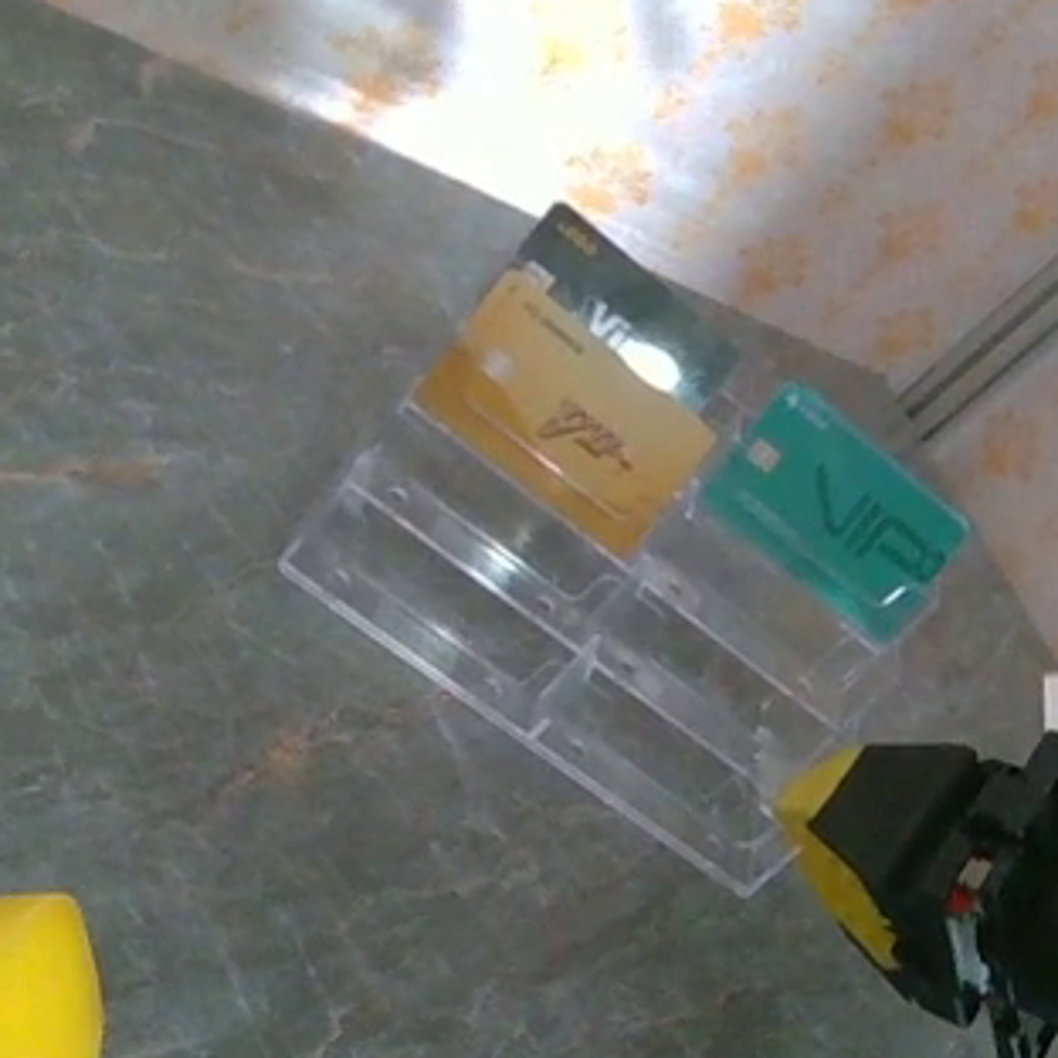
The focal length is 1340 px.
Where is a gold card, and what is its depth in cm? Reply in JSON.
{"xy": [530, 384], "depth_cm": 44.2}
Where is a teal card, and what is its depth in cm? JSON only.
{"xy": [808, 486], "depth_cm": 48.0}
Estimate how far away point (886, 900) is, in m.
0.396
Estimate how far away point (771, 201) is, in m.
0.779
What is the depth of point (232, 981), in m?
0.311
